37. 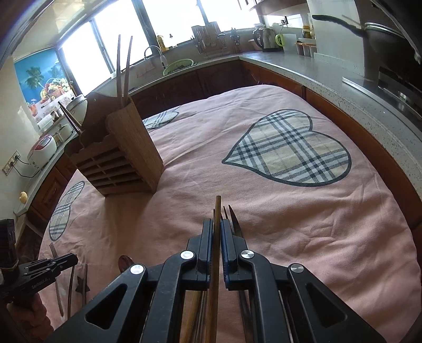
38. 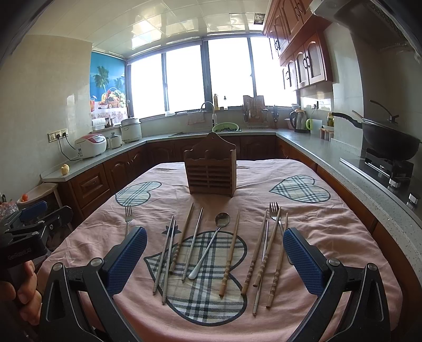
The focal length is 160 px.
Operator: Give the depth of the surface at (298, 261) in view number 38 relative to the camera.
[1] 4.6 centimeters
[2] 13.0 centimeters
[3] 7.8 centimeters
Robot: 3
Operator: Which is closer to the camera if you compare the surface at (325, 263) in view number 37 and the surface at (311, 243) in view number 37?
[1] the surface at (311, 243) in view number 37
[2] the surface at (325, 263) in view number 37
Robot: 2
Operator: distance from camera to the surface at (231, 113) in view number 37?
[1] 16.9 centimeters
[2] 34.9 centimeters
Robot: 2
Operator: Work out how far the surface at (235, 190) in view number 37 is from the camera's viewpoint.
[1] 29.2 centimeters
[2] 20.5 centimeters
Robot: 2
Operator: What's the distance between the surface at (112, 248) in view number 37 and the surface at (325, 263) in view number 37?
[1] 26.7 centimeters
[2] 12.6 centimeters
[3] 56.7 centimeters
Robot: 1
